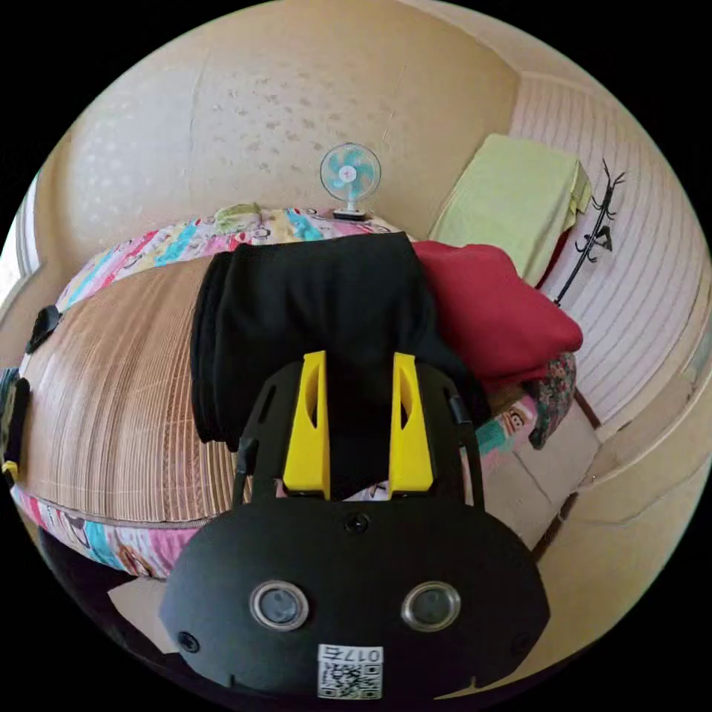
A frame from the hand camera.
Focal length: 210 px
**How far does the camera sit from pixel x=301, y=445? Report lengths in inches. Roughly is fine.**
Depth: 3 inches.

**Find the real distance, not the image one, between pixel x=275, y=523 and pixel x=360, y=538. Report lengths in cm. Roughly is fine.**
About 2 centimeters.

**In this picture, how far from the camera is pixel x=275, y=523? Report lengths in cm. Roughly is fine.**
Roughly 4 centimeters from the viewpoint.

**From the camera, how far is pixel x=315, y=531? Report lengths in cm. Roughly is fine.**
It's 4 centimeters away.

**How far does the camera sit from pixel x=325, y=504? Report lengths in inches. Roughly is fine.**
2 inches or so.

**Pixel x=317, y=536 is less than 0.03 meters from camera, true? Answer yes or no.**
no

